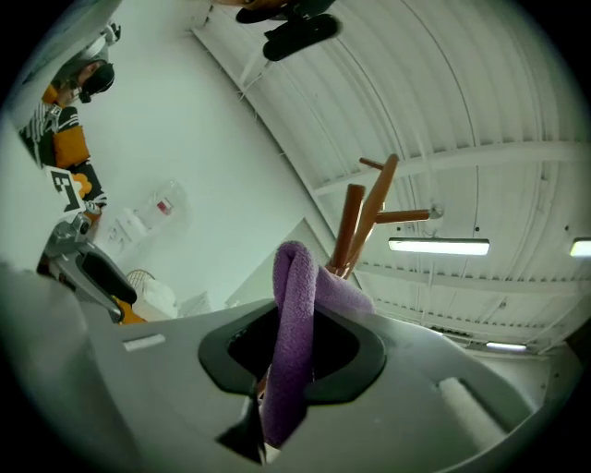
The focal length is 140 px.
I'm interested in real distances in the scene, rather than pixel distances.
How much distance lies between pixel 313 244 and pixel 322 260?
0.411 meters

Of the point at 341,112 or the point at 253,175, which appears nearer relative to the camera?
the point at 341,112

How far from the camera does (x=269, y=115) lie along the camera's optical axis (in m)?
1.505

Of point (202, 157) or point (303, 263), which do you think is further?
point (202, 157)

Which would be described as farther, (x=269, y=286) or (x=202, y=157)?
(x=269, y=286)

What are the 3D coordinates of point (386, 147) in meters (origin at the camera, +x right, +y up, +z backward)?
(0.906, 0.841, -1.125)

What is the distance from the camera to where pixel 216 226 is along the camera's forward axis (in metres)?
1.351

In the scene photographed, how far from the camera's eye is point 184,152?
110.2 cm

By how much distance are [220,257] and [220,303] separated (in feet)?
1.721

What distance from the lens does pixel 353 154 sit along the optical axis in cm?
140.5

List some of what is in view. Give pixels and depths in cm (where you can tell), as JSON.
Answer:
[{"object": "cloth", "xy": [295, 333]}, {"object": "pole", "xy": [350, 225], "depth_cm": 13.4}]

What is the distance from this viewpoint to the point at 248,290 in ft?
5.130

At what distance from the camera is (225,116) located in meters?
1.333

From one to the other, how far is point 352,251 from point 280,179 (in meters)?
1.849

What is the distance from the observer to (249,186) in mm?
1575

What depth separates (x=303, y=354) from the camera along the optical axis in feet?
0.203

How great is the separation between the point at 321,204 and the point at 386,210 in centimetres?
89.7

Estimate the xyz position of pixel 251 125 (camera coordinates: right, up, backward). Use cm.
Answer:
(-58.9, 141.8, -155.0)
